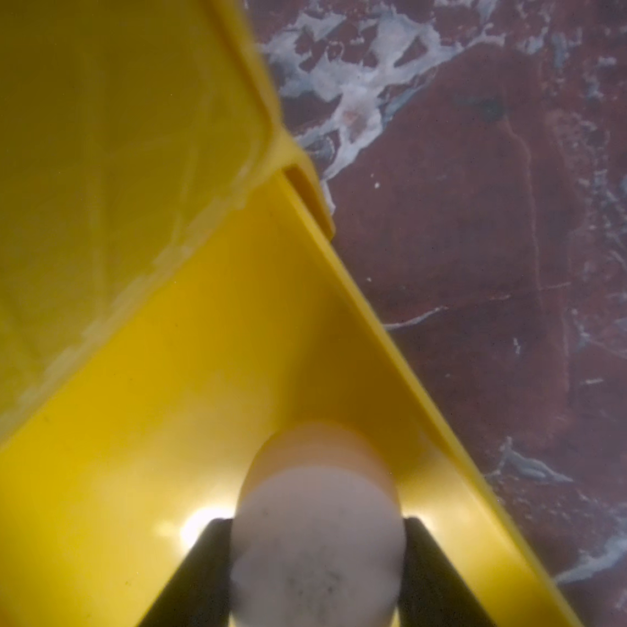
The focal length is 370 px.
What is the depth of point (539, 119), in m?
0.12
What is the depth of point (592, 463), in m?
0.12
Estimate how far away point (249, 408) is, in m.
0.13
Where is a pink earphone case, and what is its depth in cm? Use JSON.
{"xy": [316, 549], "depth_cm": 8.1}
